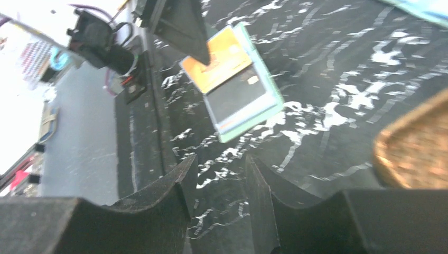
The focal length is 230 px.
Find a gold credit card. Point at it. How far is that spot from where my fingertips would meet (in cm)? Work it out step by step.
Where the fingertips would meet: at (221, 158), depth ≈ 14.9 cm
Gold credit card: at (231, 59), depth ≈ 30.4 cm
Ahead = object depth - fingertip depth = 30.4 - 14.9 = 15.5 cm
Right of the fingertips ≈ 1.1 cm
Down from the fingertips ≈ -11.2 cm
Total distance = sqrt(ahead^2 + right^2 + down^2) = sqrt(15.5^2 + 1.1^2 + (-11.2)^2) = 19.2 cm
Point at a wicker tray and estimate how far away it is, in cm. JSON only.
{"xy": [411, 143], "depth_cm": 20.9}
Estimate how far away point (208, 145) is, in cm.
35.0
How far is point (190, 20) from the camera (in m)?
0.28
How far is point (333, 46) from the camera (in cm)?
28.4
